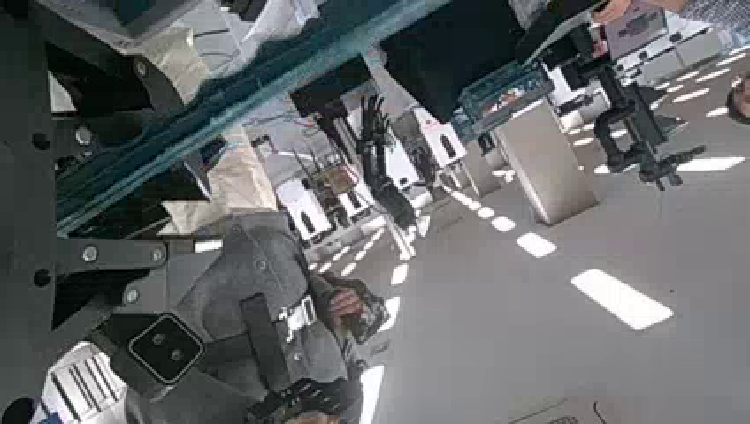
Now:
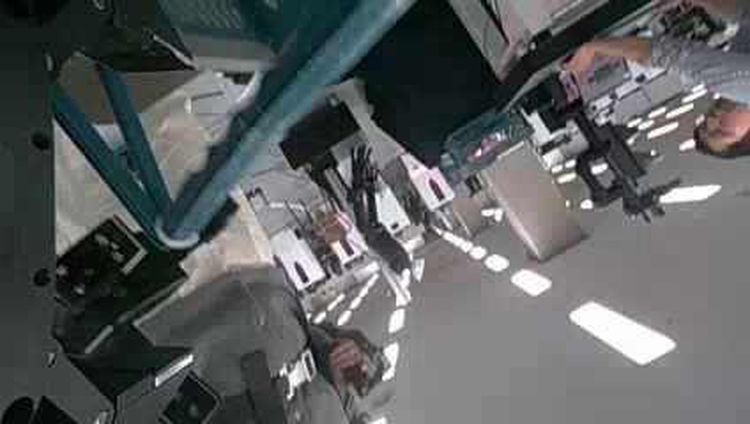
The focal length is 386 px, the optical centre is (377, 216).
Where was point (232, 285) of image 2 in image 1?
[233, 228]
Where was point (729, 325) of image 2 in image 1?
[731, 297]
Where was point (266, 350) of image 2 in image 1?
[266, 294]
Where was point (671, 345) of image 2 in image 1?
[669, 313]
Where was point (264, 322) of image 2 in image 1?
[265, 266]
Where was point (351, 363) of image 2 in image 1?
[350, 310]
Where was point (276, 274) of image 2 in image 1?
[278, 219]
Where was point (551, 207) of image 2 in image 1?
[563, 170]
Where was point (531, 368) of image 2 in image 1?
[528, 327]
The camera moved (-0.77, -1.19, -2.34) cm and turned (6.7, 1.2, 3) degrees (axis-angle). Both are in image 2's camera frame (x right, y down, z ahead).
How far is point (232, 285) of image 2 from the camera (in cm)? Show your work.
Same point in image 1: (233, 228)
Lens distortion: small
With the camera's turn undone = (233, 228) rotated by (-6.7, -1.2, -3) degrees = (224, 282)
Shift in x = 224 - 232 = -8 px, too small to triangulate
Depth ≈ 84.6 cm
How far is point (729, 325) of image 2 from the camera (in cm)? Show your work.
Same point in image 1: (731, 297)
Lens distortion: small
With the camera's turn undone = (731, 297) rotated by (-6.7, -1.2, -3) degrees = (731, 325)
Shift in x = 731 - 729 = 2 px, too small to triangulate
Depth ≈ 240.2 cm
